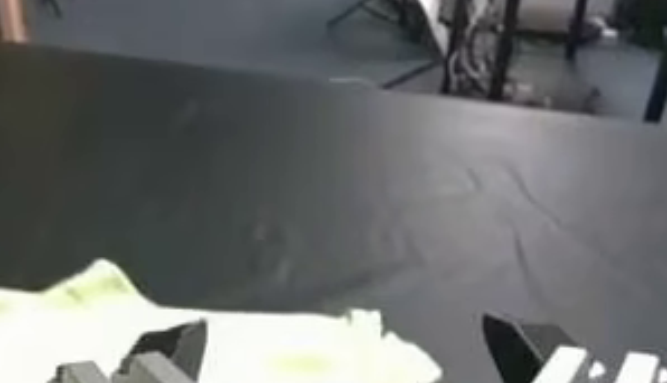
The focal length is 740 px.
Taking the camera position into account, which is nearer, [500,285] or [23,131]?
[500,285]

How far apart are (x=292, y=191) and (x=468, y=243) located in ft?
0.34

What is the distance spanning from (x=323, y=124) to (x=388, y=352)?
0.764 feet

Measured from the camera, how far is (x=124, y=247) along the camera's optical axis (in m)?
0.36

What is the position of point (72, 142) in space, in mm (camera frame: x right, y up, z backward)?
(-162, 31, -452)

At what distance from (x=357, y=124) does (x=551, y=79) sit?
8.625 feet

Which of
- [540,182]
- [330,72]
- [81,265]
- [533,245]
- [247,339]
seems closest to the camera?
[247,339]

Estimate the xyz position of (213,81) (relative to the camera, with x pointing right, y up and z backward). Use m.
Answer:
(-0.090, 0.083, -0.551)

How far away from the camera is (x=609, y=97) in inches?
111.77

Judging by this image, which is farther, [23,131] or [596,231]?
[23,131]

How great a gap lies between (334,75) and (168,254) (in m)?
2.53

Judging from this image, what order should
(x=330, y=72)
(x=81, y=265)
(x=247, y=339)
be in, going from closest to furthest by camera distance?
(x=247, y=339) → (x=81, y=265) → (x=330, y=72)

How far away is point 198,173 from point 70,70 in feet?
0.62

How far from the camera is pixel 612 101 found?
281.7 centimetres

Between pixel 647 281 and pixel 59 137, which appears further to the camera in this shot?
pixel 59 137

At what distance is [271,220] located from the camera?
0.39 meters

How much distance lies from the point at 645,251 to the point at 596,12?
3.69 m

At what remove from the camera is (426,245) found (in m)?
0.39

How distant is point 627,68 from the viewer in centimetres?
319.3

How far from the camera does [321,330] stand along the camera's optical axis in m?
0.31

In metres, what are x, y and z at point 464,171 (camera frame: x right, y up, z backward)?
(0.081, 0.013, -0.459)

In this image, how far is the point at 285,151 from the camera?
0.47 metres

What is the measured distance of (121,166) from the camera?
0.43 meters
